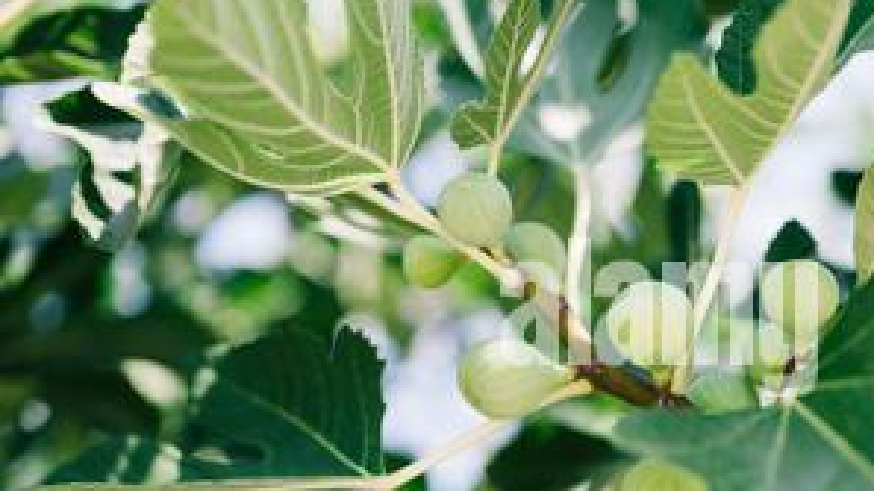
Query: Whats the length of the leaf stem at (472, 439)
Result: 7.3 centimeters.
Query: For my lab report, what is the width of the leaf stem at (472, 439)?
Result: Approximately 0.5 centimeters.
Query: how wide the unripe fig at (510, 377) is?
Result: Somewhere near 2.2 centimeters.
